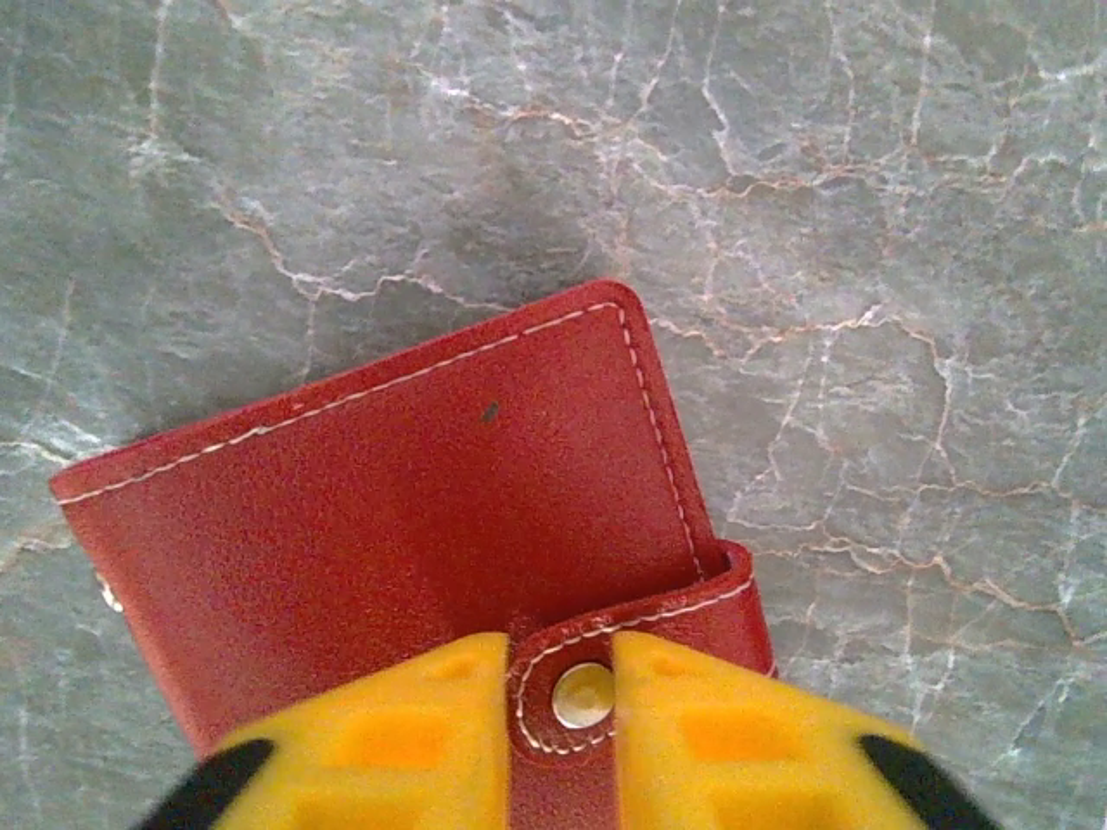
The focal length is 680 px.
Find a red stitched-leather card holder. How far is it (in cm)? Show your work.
Location: (486, 479)
Endpoints: (171, 706), (706, 517)
Apparent span = √((706 − 171)² + (706 − 517)²) = 567 px
Real span ≈ 7.5 cm
Depth = focal length × real span / apparent span = 680 × 7.5 / 567 = 9.0 cm
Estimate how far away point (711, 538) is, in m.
0.092
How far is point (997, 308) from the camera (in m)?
0.104
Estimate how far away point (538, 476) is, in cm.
8.8
